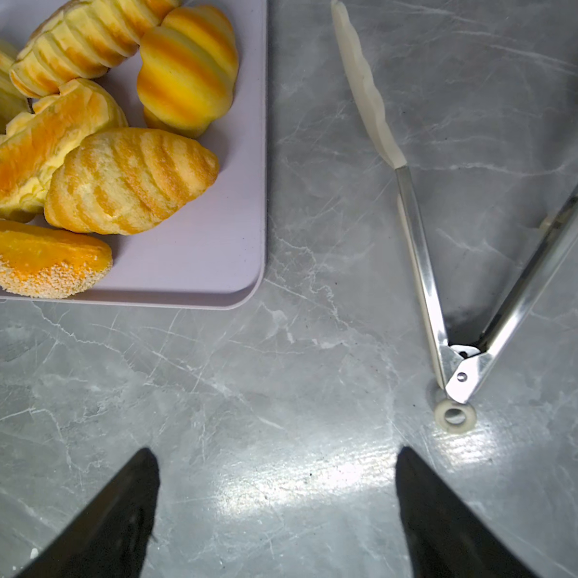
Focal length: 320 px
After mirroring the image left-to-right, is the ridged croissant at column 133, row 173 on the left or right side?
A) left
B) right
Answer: B
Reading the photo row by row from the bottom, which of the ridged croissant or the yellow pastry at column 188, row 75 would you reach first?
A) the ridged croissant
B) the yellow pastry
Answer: A
